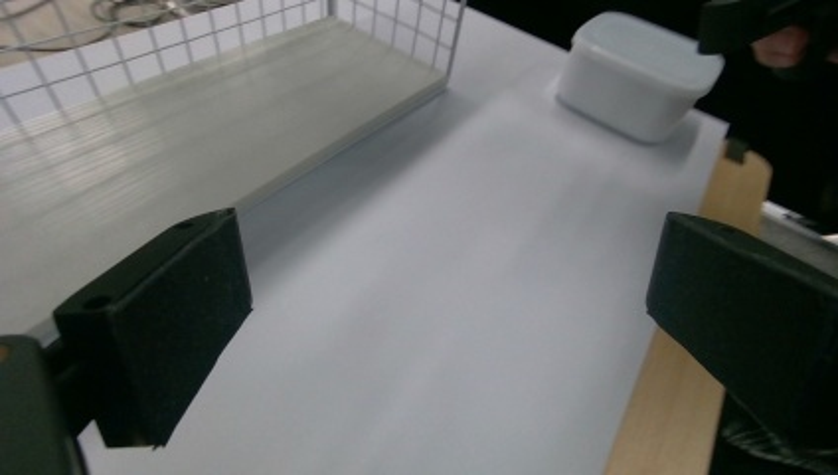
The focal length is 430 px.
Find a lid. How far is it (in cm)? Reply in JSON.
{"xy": [635, 44], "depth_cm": 38.8}
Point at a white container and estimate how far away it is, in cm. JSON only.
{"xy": [639, 74], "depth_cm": 36.6}
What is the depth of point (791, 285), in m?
0.065
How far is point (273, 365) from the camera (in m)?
0.217
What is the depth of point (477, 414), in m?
0.216
